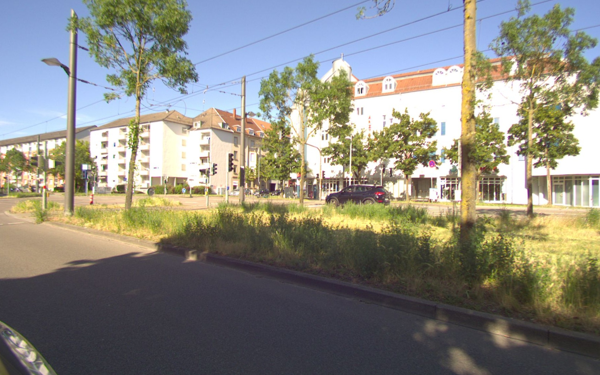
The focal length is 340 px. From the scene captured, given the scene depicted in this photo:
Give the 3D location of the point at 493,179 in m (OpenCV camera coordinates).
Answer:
(24.77, -0.99, 43.87)

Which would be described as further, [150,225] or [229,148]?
[229,148]

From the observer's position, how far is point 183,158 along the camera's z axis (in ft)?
240

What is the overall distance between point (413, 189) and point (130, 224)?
133ft

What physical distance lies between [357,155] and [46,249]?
3319cm

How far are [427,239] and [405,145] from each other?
23.1 m

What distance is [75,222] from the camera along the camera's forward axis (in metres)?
11.5

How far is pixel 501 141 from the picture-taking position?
3407 cm

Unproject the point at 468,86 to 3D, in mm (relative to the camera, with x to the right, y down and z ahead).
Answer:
(2329, -1350, 4692)

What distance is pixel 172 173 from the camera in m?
70.7

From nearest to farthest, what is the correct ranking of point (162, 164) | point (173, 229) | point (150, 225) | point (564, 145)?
point (173, 229), point (150, 225), point (564, 145), point (162, 164)

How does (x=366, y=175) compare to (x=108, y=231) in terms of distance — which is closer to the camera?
(x=108, y=231)

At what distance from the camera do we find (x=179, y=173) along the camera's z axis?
237ft

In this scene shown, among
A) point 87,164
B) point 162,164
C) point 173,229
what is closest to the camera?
point 173,229

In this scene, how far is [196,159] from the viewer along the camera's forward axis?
73.0 m

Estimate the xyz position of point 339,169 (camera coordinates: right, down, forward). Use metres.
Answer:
(5.49, -2.46, 47.27)

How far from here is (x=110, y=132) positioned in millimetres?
77524

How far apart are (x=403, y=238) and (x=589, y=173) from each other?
31674 mm

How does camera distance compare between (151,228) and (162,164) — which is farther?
(162,164)

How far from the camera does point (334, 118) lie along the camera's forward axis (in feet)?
59.8

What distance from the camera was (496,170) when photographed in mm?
36081

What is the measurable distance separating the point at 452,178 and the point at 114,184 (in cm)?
7048

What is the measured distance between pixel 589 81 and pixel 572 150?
16585 millimetres
